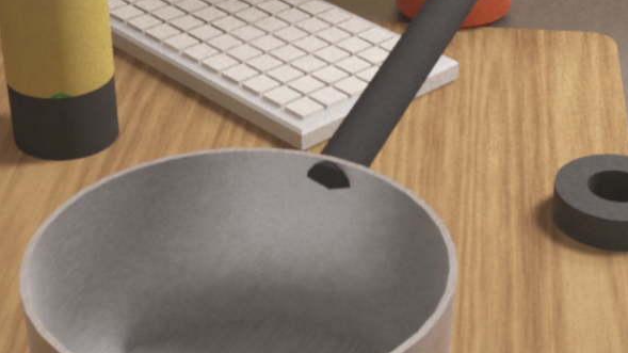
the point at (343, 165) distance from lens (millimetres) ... 625
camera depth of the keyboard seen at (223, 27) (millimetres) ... 918
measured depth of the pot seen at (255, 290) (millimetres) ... 672
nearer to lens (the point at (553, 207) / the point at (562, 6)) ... point at (553, 207)
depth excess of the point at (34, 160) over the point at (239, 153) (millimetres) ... 178
